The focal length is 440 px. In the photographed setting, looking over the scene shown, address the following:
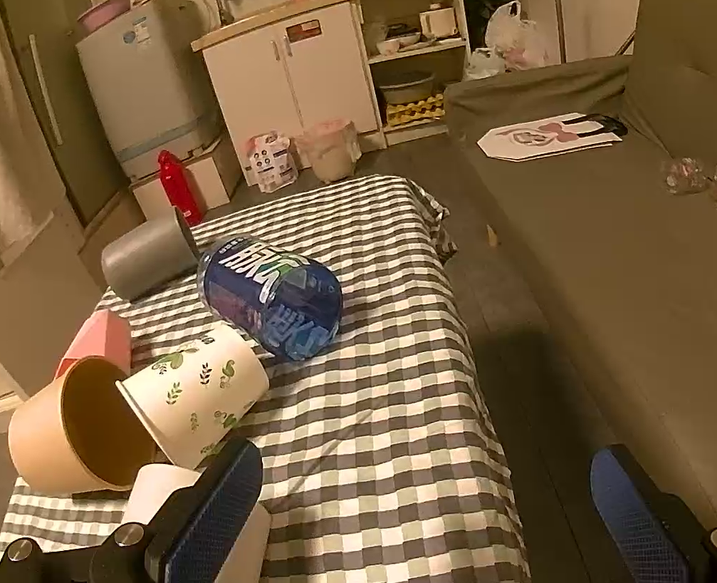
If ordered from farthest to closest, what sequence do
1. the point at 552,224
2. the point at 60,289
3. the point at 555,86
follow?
the point at 60,289, the point at 555,86, the point at 552,224

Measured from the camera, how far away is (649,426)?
0.382 meters

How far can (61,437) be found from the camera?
19.7 cm

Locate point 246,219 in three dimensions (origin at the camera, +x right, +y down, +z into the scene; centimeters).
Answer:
(-13.8, -8.8, 52.2)

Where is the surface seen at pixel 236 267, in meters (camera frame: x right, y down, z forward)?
(-0.084, -0.017, 0.292)

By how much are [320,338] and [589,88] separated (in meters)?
1.111

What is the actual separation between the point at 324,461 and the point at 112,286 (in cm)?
32.9

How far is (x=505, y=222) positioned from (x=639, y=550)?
0.754 meters

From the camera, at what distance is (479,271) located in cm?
114.2

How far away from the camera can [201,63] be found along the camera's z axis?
1866 mm

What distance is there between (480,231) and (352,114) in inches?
38.77

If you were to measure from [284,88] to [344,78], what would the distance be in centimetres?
27.4

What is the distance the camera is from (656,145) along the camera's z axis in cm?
84.0

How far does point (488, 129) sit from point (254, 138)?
117.0 centimetres

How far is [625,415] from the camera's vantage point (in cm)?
42.1

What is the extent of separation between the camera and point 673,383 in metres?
0.396

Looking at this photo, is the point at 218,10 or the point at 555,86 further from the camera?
the point at 218,10

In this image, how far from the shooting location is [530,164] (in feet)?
2.876

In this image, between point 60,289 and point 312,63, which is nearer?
point 60,289

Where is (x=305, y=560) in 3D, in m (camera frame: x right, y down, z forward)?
(-0.030, 0.128, 0.184)

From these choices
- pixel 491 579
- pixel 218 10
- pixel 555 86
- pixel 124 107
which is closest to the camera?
pixel 491 579

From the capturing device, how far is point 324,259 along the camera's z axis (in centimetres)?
39.7

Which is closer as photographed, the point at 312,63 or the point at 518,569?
the point at 518,569
